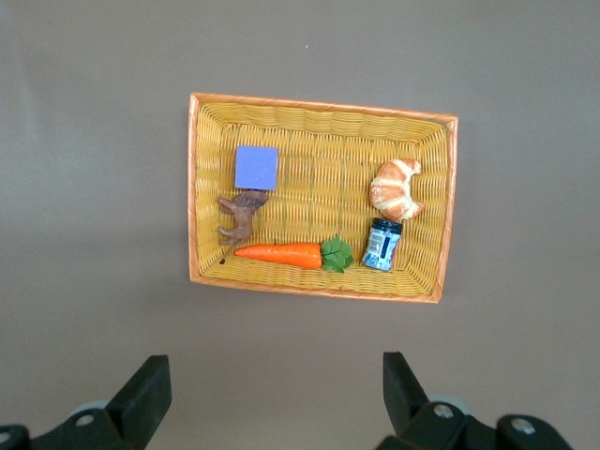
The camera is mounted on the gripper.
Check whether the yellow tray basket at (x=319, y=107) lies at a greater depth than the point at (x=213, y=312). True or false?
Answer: false
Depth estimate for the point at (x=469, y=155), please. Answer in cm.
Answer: about 59.6 centimeters
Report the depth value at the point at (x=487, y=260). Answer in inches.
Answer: about 24.3 inches
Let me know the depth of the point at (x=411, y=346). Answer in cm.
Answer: about 63.4 centimeters
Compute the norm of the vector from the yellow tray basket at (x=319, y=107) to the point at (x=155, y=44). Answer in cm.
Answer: about 29.3 centimeters
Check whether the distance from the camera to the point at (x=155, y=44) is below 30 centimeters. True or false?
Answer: false
